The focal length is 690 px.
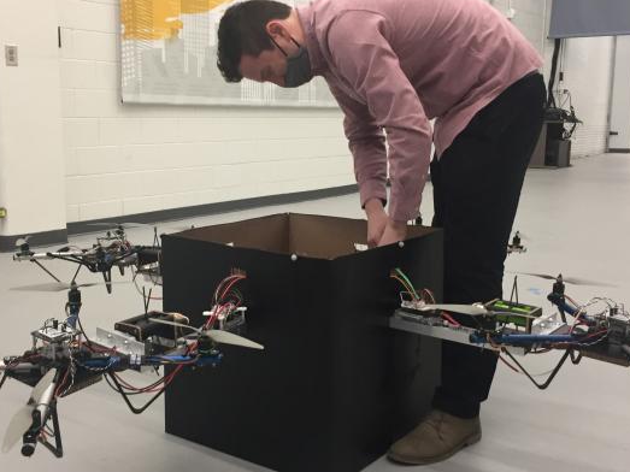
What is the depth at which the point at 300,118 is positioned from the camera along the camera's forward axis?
5.70 metres

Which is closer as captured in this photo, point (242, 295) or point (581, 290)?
point (242, 295)

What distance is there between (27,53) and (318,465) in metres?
2.98

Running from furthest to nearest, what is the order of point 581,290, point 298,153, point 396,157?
point 298,153 > point 581,290 > point 396,157

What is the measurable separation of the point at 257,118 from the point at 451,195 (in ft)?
12.4

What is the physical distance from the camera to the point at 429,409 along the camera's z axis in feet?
5.62

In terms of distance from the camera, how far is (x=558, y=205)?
5.74 m

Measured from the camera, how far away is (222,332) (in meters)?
1.14

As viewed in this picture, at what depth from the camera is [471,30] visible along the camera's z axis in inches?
59.5

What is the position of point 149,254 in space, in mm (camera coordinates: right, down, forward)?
(-453, 51, 1898)

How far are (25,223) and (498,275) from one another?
2832 mm

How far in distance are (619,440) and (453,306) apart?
0.68 metres

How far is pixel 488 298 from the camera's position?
1.62 metres

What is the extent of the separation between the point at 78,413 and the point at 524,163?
1242 millimetres

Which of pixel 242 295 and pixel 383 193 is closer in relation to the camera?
pixel 242 295

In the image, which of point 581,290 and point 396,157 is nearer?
point 396,157

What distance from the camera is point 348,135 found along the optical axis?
1789mm

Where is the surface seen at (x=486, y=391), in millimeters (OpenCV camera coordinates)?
(404, 368, 1647)

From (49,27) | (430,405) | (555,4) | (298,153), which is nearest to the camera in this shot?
(430,405)

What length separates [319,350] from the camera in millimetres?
1351

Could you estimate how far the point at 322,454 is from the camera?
1382 mm

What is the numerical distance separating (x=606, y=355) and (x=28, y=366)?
101 centimetres

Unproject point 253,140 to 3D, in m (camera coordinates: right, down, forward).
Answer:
(-0.46, -0.72, 5.21)
